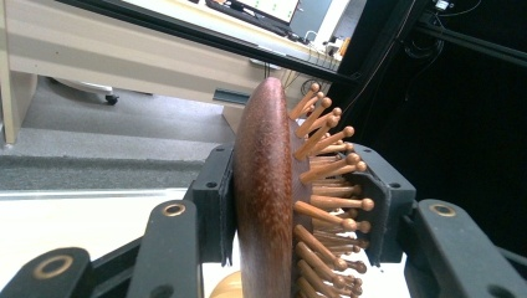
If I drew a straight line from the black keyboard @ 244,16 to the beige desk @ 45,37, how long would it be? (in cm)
Close to 83.0 cm.
